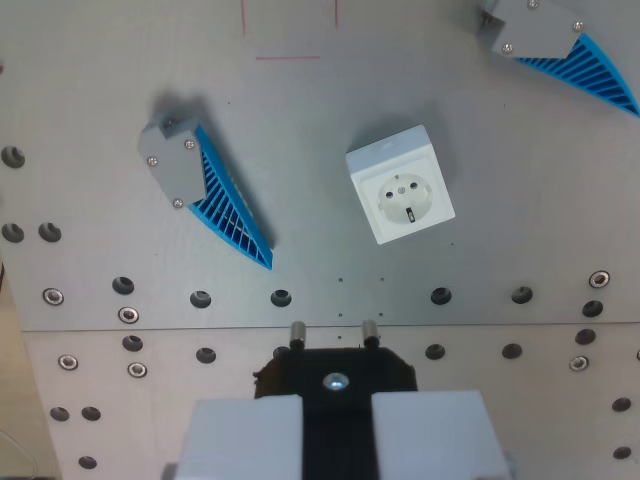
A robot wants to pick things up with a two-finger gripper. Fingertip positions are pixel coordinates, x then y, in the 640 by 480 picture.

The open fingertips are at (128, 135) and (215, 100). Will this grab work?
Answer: No

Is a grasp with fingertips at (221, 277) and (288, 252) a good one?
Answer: No

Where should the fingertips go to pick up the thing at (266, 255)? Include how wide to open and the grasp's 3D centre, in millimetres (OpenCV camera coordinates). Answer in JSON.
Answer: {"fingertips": [[167, 205], [251, 173]], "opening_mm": 71, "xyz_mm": [-88, -43, 468]}

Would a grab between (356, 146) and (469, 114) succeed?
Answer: No

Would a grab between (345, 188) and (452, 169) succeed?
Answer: Yes

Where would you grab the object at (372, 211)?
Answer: [[348, 201], [452, 163]]

